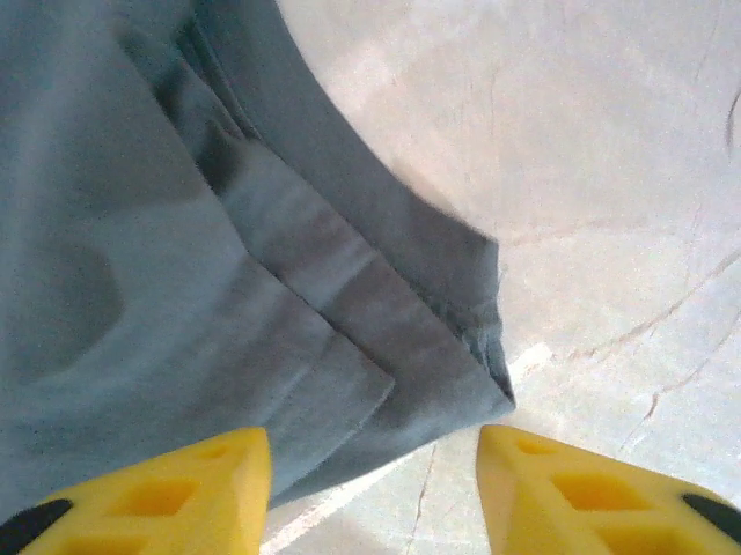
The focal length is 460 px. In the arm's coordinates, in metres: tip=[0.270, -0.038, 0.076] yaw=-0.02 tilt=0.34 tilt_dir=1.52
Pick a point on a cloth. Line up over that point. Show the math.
Cloth: at (258, 323)
Going straight down, the gripper lands at: (370, 383)
Offset right in the image ≈ -0.030 m
Offset up in the image ≈ 0.019 m
Image right, in the arm's axes = (cos(yaw), sin(yaw)) = (cos(-0.02), sin(-0.02)) = (1.000, -0.020)
Image up, in the arm's axes = (-sin(yaw), cos(yaw)) = (0.020, 1.000)
Move = offset right * image right + offset up * image up = -0.030 * (1.000, -0.020) + 0.019 * (0.020, 1.000) = (-0.030, 0.020) m
Target = tip + move = (0.270, -0.038) + (-0.030, 0.020) = (0.240, -0.018) m
Length of the move = sqrt((-0.030)^2 + 0.020^2) = 0.036 m
Lined up already (within 0.02 m)? 0.036 >= 0.02, so no
